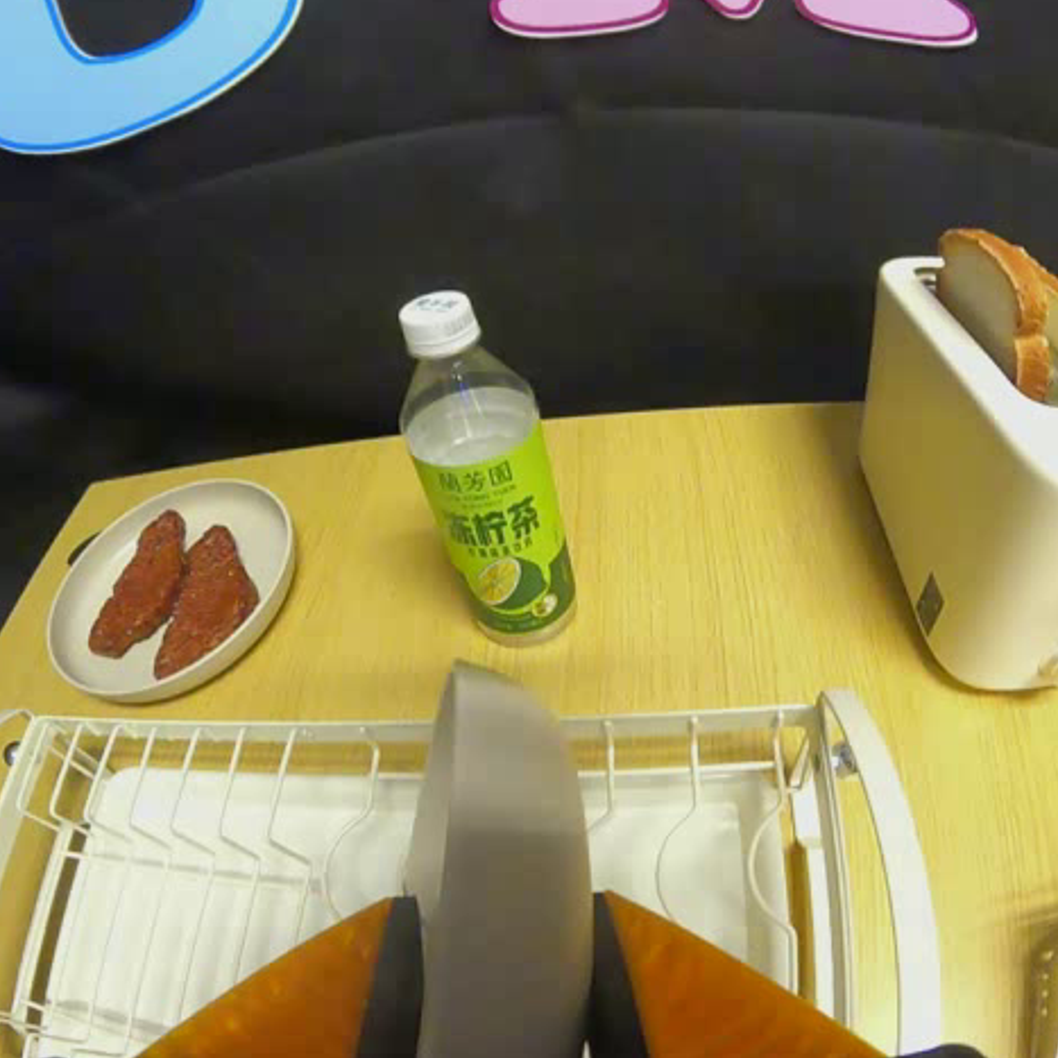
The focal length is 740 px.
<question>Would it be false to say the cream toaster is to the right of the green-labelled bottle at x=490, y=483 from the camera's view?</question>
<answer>No.</answer>
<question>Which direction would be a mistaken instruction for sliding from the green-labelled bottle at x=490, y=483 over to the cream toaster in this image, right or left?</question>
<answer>Left.</answer>
